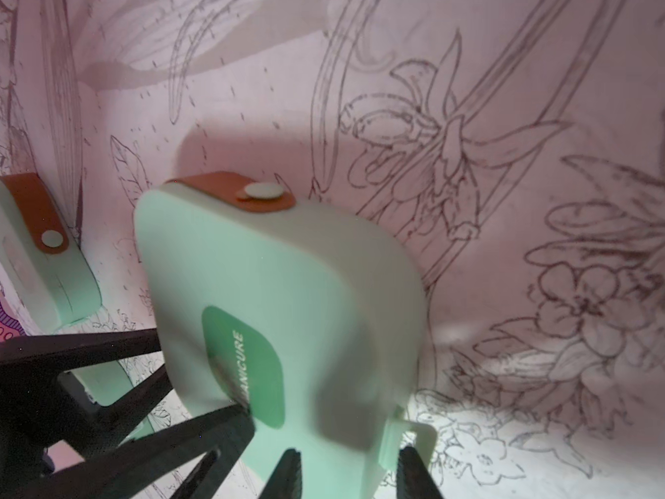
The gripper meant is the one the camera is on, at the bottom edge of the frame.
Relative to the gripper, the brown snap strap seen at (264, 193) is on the left.
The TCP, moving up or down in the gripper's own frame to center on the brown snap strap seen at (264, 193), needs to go 6.4 centimetres up.
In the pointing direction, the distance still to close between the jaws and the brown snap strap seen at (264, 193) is 3.8 centimetres.
